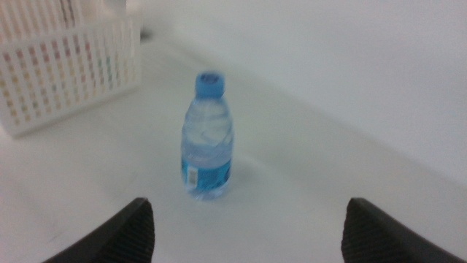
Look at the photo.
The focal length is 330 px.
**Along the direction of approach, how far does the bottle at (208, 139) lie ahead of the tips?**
The bottle at (208, 139) is 24.1 cm ahead.

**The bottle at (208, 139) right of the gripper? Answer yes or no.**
no

